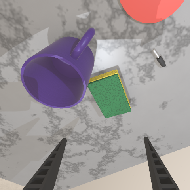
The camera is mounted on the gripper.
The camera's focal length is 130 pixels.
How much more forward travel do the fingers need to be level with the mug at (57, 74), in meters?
About 0.141 meters.

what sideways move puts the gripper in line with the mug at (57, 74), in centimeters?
9.6 centimeters to the left.

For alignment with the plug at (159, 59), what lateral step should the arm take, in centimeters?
8.9 centimeters to the right.

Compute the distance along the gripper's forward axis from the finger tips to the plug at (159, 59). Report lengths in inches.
About 5.8 inches.

